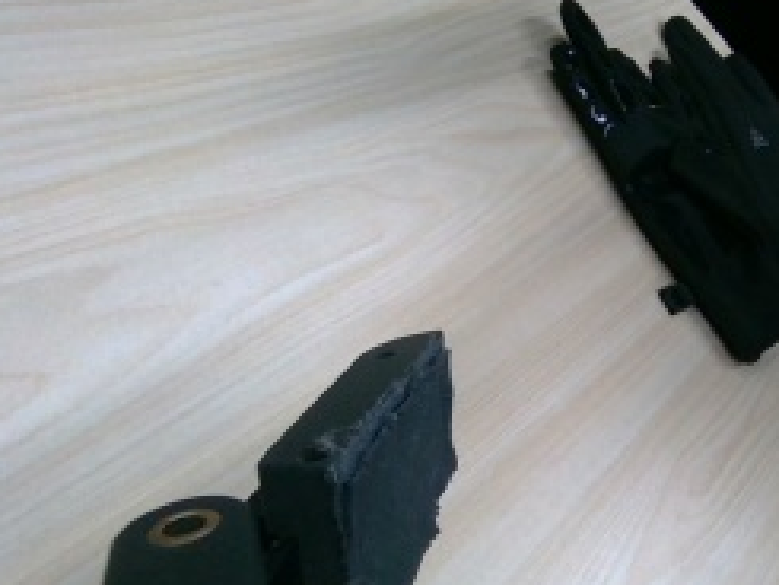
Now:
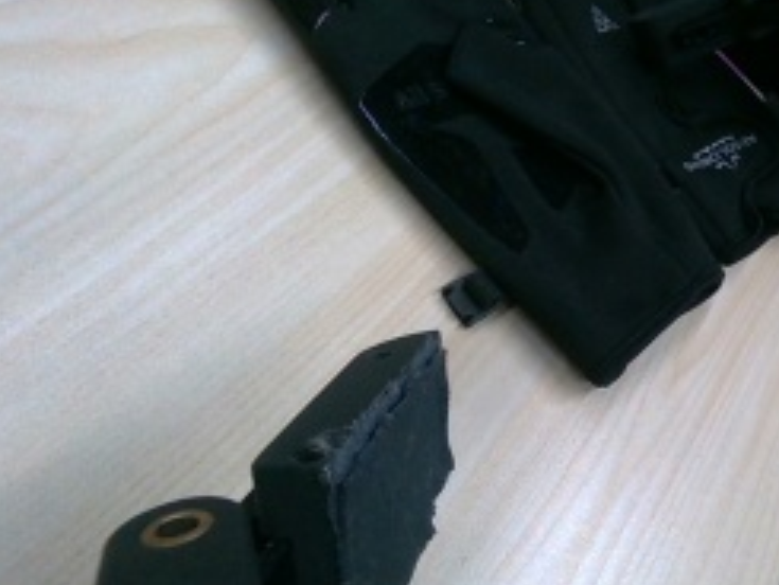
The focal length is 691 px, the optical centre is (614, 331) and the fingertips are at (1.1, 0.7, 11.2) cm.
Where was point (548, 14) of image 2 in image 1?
[724, 135]
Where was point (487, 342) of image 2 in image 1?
[682, 326]
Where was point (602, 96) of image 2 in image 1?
[755, 190]
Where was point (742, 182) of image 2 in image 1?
out of view
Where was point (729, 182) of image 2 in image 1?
out of view
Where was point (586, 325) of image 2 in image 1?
[739, 326]
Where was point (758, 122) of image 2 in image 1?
out of view
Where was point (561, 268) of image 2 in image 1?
[728, 289]
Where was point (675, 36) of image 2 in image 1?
out of view
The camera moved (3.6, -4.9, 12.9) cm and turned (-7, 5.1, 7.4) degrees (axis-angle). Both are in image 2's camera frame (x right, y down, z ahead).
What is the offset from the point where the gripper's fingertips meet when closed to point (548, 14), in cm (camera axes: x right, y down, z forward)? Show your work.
Match in image 1: (724, 135)
Lens distortion: small
With the camera's turn undone = (724, 135) rotated by (7, -5.1, -7.4) degrees = (633, 33)
Parallax in x = 633 − 548 = 85 px
Pixels from centre = 633 − 614 = 19 px
Depth = (focal length × move right − pixels from centre × move ahead) ÷ parallax = (691 × 3.6 − 19 × 12.9) ÷ 85 = (2487.6 − 245.1) ÷ 85 = 2242.5 ÷ 85 = 26.4 cm
Right of the camera = (x − centre x) × depth ÷ focal length = (548 − 614) × 26.4 ÷ 691 = -2.5 cm
Down from the camera = (y − centre y) × depth ÷ focal length = (14 − 331) × 26.4 ÷ 691 = -12.1 cm
From the fingertips = (right, down, depth) − fingertips = (-2.5, -12.1, 26.4) − (1.1, 0.7, 11.2) = (-3.6, -12.8, 15.2) cm
If I closed now, would that point be between the fingertips? no
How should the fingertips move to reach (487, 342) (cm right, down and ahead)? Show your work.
Match in image 1: (682, 326)
Lens distortion: small
With the camera's turn undone = (682, 326) rotated by (7, -5.1, -7.4) degrees = (614, 237)
Parallax in x = 614 − 487 = 127 px
Pixels from centre = 614 − 614 = 0 px
Depth = (focal length × move right − pixels from centre × move ahead) ÷ parallax = (691 × 3.6 − 0 × 12.9) ÷ 127 = (2487.6 − 0) ÷ 127 = 2487.6 ÷ 127 = 19.6 cm
Right of the camera = (x − centre x) × depth ÷ focal length = (487 − 614) × 19.6 ÷ 691 = -3.6 cm
Down from the camera = (y − centre y) × depth ÷ focal length = (342 − 331) × 19.6 ÷ 691 = 0.3 cm
From the fingertips = (right, down, depth) − fingertips = (-3.6, 0.3, 19.6) − (1.1, 0.7, 11.2) = (-4.7, -0.4, 8.4) cm
If I closed now, would that point be between the fingertips? no
